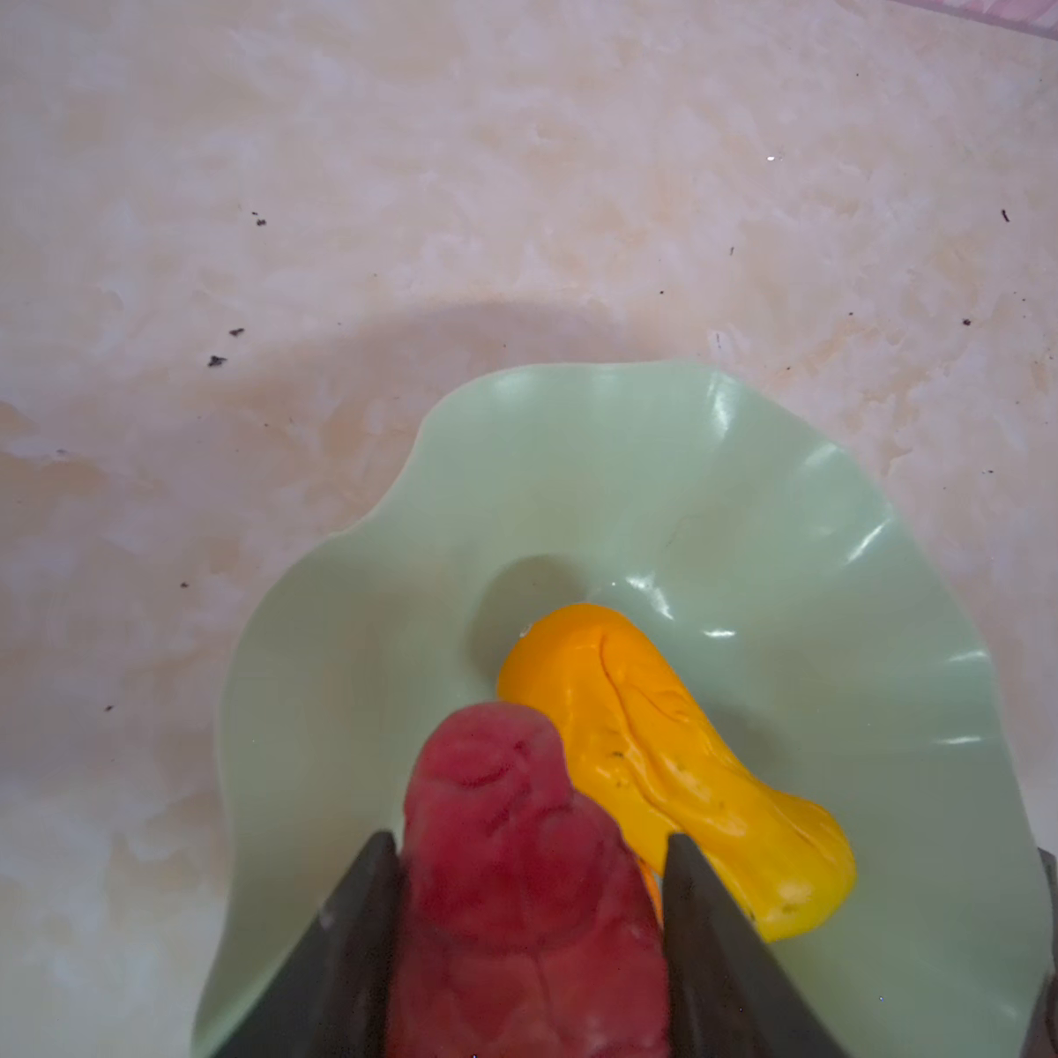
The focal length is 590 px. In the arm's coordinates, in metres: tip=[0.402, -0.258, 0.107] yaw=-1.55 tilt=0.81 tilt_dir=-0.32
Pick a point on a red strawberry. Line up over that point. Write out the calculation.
Red strawberry: at (508, 871)
Where the gripper would land: (523, 871)
Gap right in the picture ~ -0.009 m
Gap up in the picture ~ 0.004 m
Picture right, in the arm's axes = (cos(yaw), sin(yaw)) = (cos(-1.55), sin(-1.55)) = (0.021, -1.000)
Picture up, in the arm's axes = (-sin(yaw), cos(yaw)) = (1.000, 0.021)
Move = gap right * picture right + gap up * picture up = -0.009 * (0.021, -1.000) + 0.004 * (1.000, 0.021) = (0.004, 0.009) m
Goal = tip + move = (0.402, -0.258) + (0.004, 0.009) = (0.406, -0.249) m
Distance to move = sqrt(0.004**2 + 0.009**2) = 0.010 m
Lined up before the move (within 0.02 m)? 0.010 < 0.02, so yes
